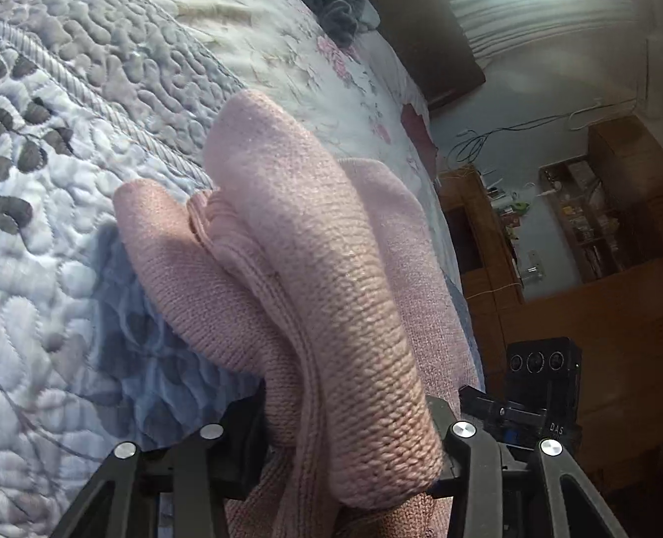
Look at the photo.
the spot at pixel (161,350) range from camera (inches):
5.5
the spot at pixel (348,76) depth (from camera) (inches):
27.0
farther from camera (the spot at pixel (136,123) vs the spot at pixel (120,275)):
spot at pixel (136,123)
